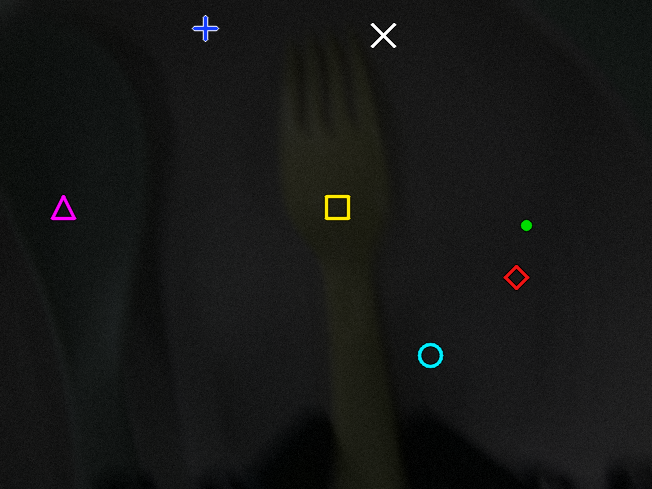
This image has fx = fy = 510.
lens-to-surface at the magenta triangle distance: 135 millimetres.
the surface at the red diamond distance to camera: 134 millimetres.
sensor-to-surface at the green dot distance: 131 millimetres.
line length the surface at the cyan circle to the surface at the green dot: 43 millimetres.
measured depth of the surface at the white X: 122 millimetres.
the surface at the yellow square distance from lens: 124 millimetres.
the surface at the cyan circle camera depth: 140 millimetres.
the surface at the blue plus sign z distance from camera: 123 millimetres.
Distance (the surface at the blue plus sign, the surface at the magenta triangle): 60 millimetres.
